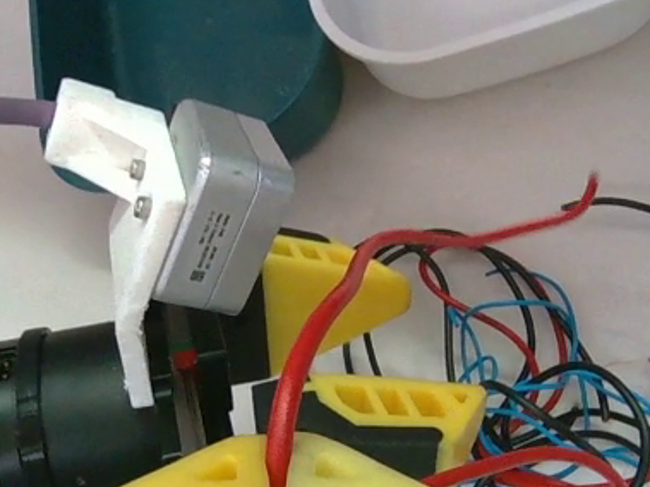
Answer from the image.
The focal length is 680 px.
### Tell me the distance from the camera to the point at column 496, row 180. I need it in cm.
Around 32 centimetres.

### Check if the point at column 625, row 115 is closer to camera than the point at column 107, row 455. Return a boolean.
False

### Compare the point at column 220, row 278 with the point at column 493, row 156: which one is closer to the camera?
The point at column 220, row 278.

### whats closer to the camera the point at column 647, row 204 or the point at column 124, row 182
The point at column 124, row 182.

